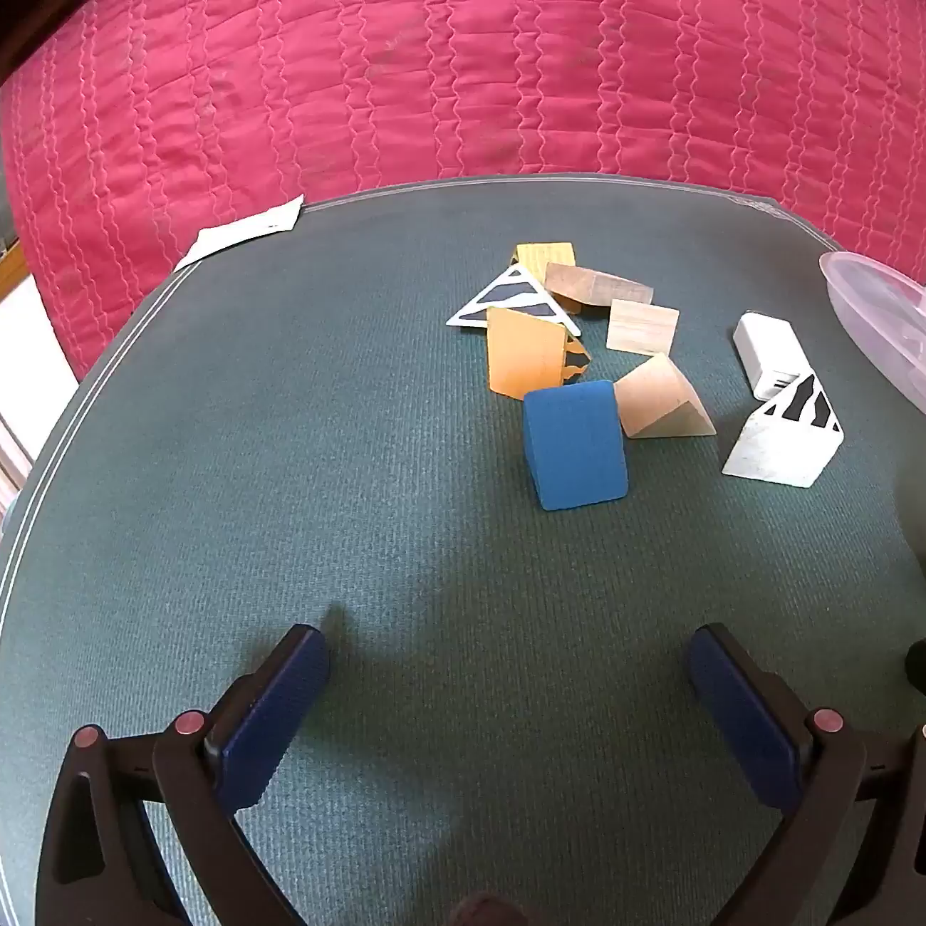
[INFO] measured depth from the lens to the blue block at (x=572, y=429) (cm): 13.5
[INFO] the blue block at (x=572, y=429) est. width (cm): 3.2
